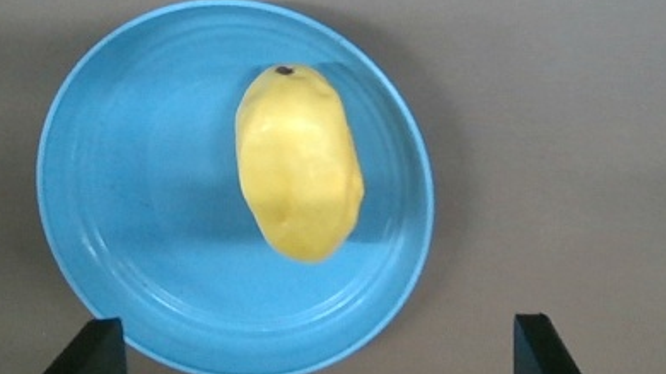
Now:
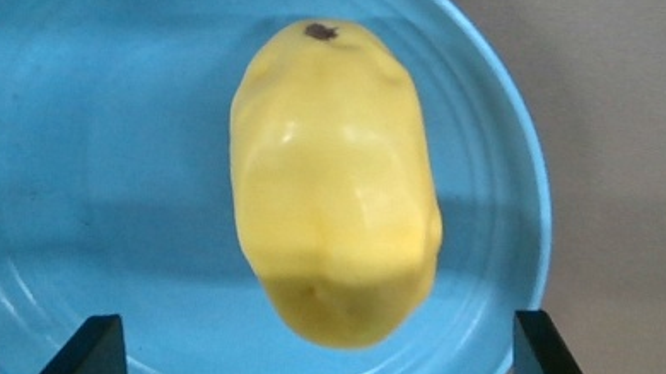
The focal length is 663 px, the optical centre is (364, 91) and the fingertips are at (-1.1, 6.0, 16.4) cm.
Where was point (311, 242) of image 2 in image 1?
[281, 186]
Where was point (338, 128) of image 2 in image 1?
[293, 121]
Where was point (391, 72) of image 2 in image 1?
[324, 91]
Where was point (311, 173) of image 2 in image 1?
[279, 146]
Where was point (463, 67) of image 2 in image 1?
[375, 90]
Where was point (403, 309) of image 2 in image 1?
[339, 230]
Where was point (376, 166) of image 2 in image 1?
[315, 142]
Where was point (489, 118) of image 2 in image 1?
[393, 121]
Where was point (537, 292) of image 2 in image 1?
[427, 227]
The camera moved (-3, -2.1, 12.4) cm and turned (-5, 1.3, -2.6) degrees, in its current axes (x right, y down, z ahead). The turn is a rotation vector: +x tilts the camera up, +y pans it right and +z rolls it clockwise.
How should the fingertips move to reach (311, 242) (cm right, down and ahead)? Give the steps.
Match in image 1: (281, 186)
Lens distortion: small
With the camera's turn undone = (281, 186) rotated by (5, -1.3, 2.6) degrees = (264, 124)
Disparity in y = 124 - 242 = -118 px
Pixels from centre = 124 - 91 = 33 px
Depth = (focal length × move down - pixels from centre × move ahead) / disparity = (663 × (-2.1) - 33 × 12.4) / (-118) = (-1392.3 - 409.2) / (-118) = -1801.5 / (-118) = 15.3 cm
Right of the camera = (x - centre x) × depth / focal length = (311 - 364) × 15.3 / 663 = -1.2 cm
Down from the camera = (y - centre y) × depth / focal length = (242 - 91) × 15.3 / 663 = 3.5 cm
From the fingertips = (right, down, depth) - fingertips = (-1.2, 3.5, 15.3) - (-1.1, 6.0, 16.4) = (-0.1, -2.5, -1.1) cm
Would closing now pinch that exact spot? no
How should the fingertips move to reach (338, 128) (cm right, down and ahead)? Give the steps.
Match in image 1: (293, 121)
Lens distortion: small
With the camera's turn undone = (293, 121) rotated by (5, -1.3, 2.6) degrees = (278, 60)
Disparity in y = 60 - 128 = -68 px
Pixels from centre = 60 - 91 = -31 px
Depth = (focal length × move down - pixels from centre × move ahead) / disparity = (663 × (-2.1) - (-31) × 12.4) / (-68) = (-1392.3 - (-384.4)) / (-68) = -1007.9 / (-68) = 14.8 cm
Right of the camera = (x - centre x) × depth / focal length = (338 - 364) × 14.8 / 663 = -0.6 cm
Down from the camera = (y - centre y) × depth / focal length = (128 - 91) × 14.8 / 663 = 0.8 cm
From the fingertips = (right, down, depth) - fingertips = (-0.6, 0.8, 14.8) - (-1.1, 6.0, 16.4) = (0.5, -5.2, -1.6) cm
Would closing now pinch that exact spot? no
